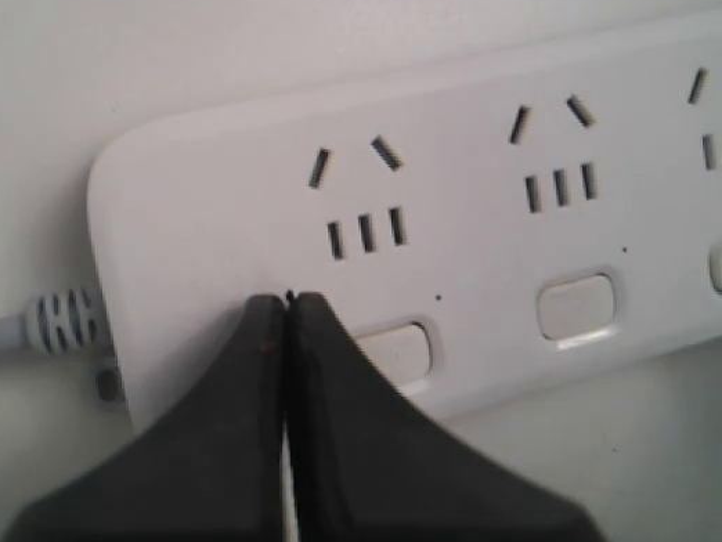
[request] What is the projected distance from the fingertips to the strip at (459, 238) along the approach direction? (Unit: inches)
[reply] 0.9 in.
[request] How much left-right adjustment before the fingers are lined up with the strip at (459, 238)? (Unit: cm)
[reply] Roughly 3.4 cm right for the strip at (459, 238).
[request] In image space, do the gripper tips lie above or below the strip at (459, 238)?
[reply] In the picture, the gripper tips are below the strip at (459, 238).
